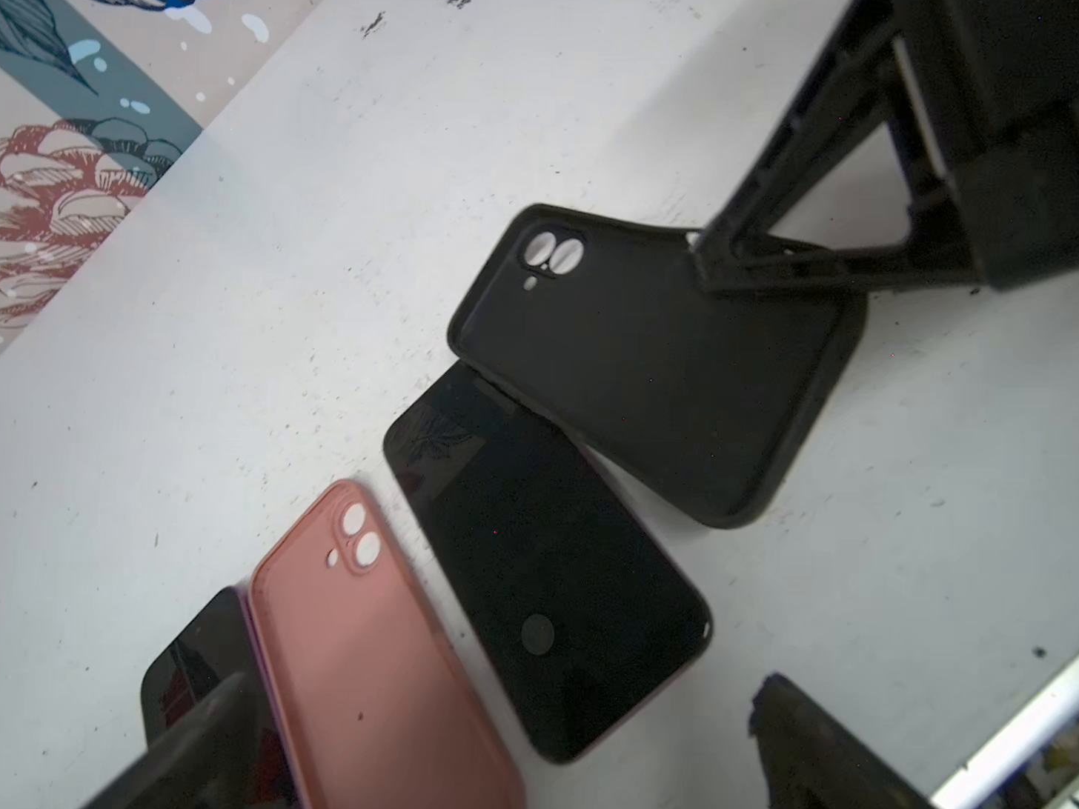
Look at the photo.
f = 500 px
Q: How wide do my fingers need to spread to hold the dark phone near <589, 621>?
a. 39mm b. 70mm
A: b.
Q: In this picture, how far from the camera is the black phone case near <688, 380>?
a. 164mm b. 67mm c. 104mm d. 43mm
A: a.
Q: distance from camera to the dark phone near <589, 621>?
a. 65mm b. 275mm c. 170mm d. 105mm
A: c.
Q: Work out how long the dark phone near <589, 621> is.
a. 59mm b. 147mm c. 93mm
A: b.
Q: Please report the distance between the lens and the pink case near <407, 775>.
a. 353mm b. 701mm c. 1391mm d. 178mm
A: d.
